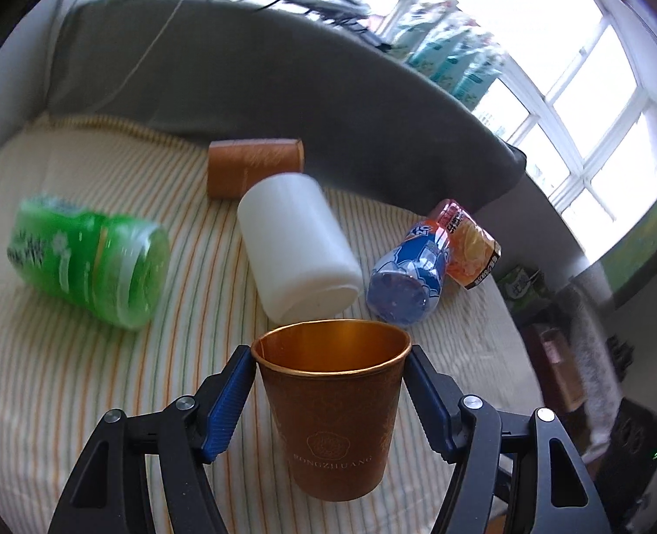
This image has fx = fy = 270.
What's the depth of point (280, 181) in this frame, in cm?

18.5 cm

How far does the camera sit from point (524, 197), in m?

0.450 m

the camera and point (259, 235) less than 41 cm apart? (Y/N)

Y

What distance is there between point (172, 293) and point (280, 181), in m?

0.111 m

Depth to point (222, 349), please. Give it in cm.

16.1 cm

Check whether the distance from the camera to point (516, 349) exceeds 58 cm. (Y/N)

N

